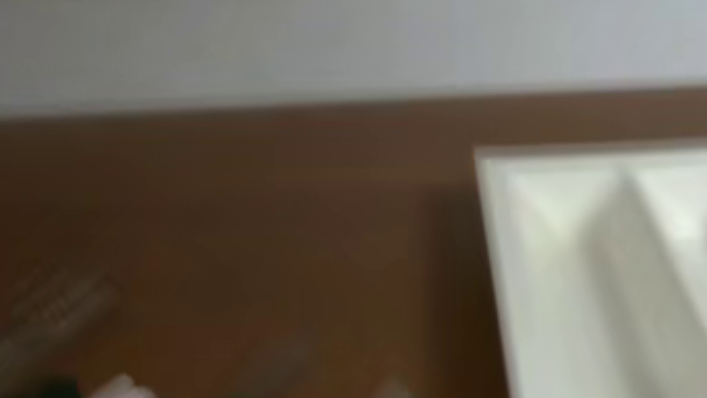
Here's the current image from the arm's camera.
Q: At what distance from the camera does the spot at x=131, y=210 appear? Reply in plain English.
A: Looks like 52.1 cm.
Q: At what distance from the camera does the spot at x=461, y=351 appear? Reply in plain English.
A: Looks like 36.6 cm.
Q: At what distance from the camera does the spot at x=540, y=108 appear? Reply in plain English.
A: Looks like 58.9 cm.
